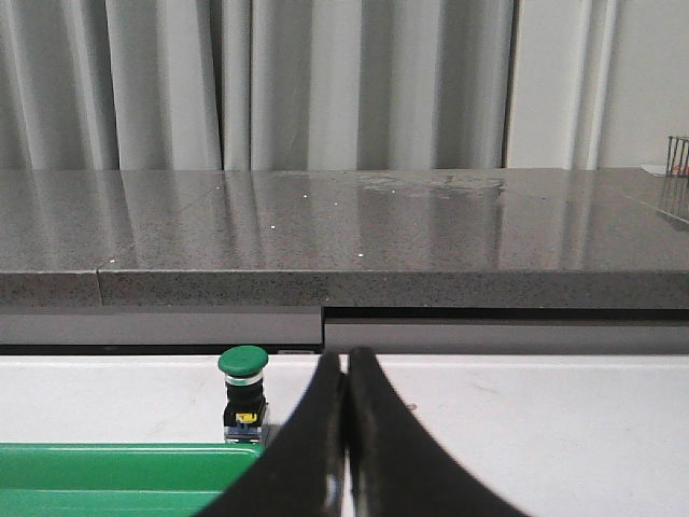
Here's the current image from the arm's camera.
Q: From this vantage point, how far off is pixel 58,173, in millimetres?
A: 1063 millimetres
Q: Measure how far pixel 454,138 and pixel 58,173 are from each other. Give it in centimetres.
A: 79.3 centimetres
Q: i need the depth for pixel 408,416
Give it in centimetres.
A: 8.6 centimetres
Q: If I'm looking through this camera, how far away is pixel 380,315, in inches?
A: 22.6 inches
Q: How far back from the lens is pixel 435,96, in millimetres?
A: 1023 millimetres
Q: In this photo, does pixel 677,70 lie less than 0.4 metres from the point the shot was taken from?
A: no
